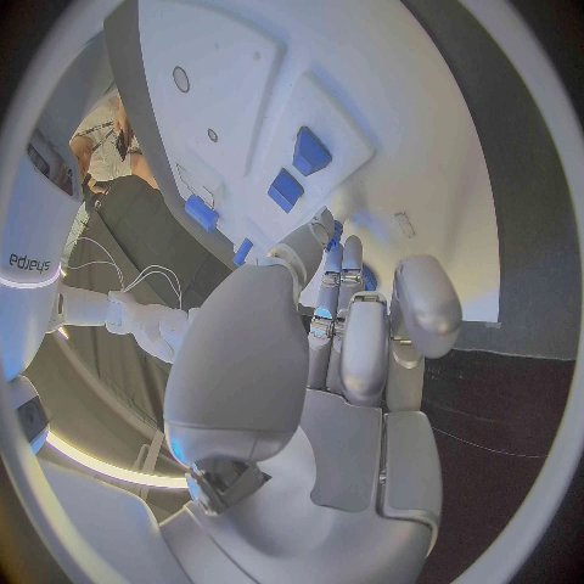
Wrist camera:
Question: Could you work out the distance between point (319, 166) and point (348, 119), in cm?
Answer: 2.8 cm

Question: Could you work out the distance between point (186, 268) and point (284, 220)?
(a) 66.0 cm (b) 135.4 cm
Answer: b

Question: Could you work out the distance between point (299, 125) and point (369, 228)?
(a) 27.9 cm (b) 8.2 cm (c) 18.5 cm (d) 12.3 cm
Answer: b

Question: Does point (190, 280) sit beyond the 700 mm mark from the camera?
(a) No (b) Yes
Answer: b

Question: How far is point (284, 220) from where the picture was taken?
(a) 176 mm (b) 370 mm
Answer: a

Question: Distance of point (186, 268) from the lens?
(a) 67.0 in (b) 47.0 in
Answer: b

